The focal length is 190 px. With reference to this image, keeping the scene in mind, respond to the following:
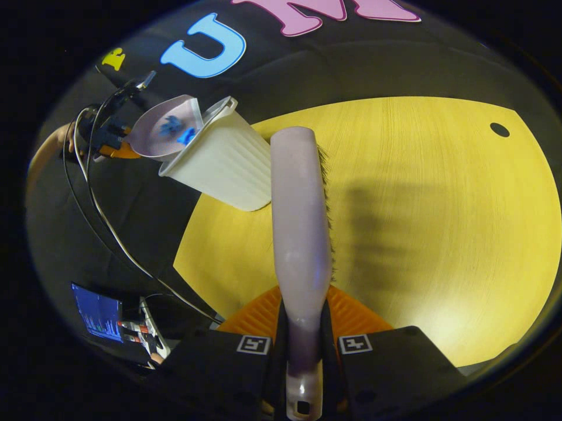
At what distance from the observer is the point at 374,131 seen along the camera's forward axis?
277 millimetres

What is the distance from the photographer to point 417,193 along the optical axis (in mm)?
194

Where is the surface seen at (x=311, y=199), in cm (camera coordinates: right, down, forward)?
(1.6, -0.7, 9.8)

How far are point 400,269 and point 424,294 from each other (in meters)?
0.05

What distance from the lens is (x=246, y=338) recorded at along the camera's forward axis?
0.212ft

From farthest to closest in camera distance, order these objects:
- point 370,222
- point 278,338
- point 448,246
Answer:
point 370,222 → point 448,246 → point 278,338

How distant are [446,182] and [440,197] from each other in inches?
1.08

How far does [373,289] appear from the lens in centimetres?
18.9

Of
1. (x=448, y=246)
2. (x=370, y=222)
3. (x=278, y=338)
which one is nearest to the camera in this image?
(x=278, y=338)

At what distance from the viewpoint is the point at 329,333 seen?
72 mm

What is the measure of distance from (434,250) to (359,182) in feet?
0.50

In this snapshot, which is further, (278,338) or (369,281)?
(369,281)

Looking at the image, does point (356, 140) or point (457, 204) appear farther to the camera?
point (356, 140)

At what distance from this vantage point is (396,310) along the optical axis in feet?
0.52

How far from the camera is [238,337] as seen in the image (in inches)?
2.58

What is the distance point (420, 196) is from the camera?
0.625 ft

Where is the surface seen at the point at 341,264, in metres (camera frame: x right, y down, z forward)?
(0.078, 0.081, 0.228)

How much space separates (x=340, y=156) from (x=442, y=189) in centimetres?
17.9

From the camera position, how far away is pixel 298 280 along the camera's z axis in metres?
0.09

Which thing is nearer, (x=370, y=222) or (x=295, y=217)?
(x=295, y=217)

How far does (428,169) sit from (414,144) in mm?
59

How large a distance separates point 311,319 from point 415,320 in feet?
0.54

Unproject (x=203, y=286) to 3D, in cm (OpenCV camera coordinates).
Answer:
(-19.0, 20.2, 38.8)
